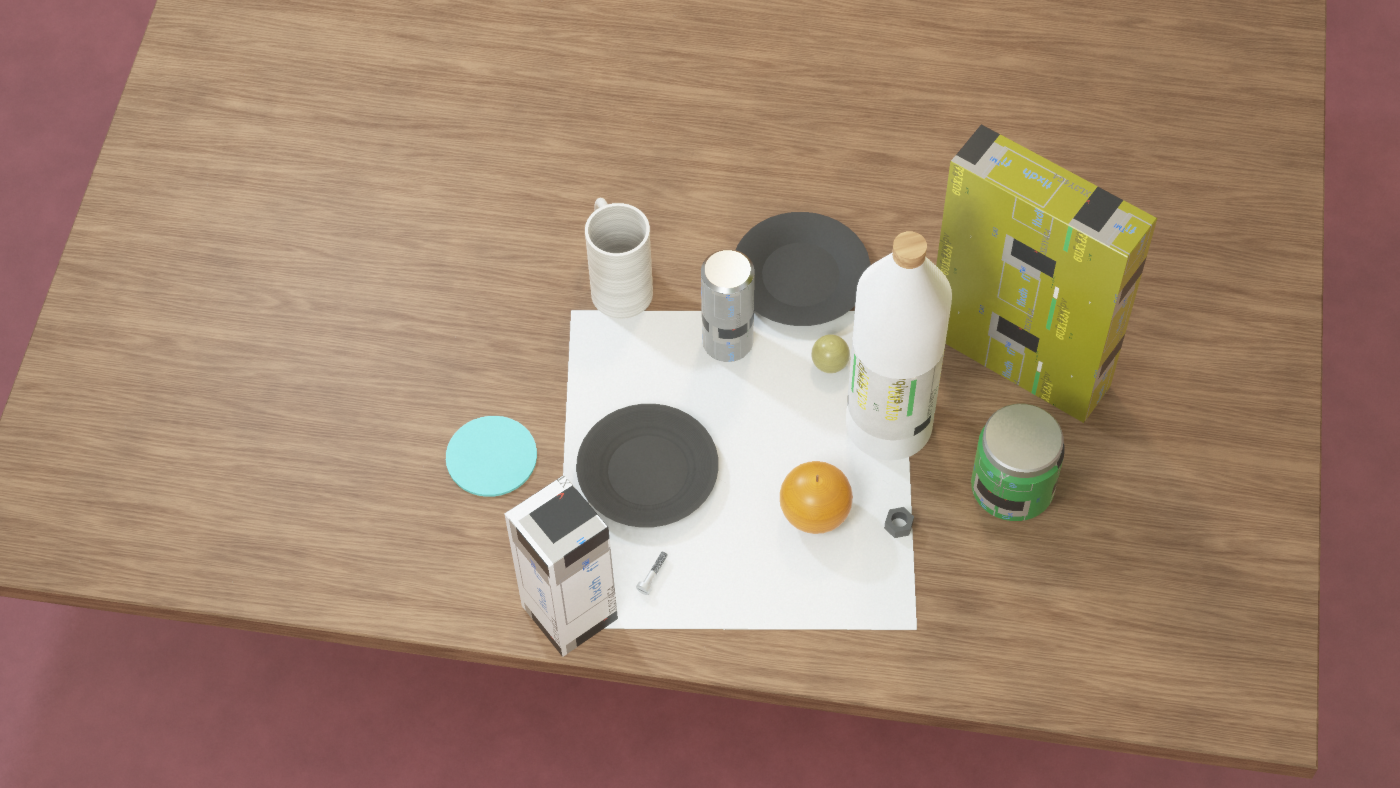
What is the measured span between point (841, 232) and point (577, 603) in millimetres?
543

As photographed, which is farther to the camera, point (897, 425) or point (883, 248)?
point (883, 248)

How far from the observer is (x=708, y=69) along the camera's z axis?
8.111 feet

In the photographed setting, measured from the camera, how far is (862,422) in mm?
2166

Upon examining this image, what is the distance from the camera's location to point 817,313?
2.284m

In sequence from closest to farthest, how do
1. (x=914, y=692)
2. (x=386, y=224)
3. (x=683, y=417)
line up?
(x=914, y=692) < (x=683, y=417) < (x=386, y=224)

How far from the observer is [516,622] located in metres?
2.118

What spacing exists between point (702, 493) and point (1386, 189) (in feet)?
4.754

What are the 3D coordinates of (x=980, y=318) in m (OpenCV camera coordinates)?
(0.281, -0.076, 2.200)

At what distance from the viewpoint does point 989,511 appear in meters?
2.164

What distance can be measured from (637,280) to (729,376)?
13.6 centimetres

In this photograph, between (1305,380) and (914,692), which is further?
(1305,380)

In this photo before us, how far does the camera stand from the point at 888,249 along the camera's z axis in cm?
234.1

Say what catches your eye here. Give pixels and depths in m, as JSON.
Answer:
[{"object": "ball", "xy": [830, 353], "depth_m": 2.228}, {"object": "can", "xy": [727, 305], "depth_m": 2.173}]

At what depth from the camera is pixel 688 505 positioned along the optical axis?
7.105 ft

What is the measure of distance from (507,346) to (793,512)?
37.0 centimetres

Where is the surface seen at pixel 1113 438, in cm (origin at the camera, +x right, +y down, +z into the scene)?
(41.7, 4.5, 221.6)

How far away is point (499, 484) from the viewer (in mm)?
2193
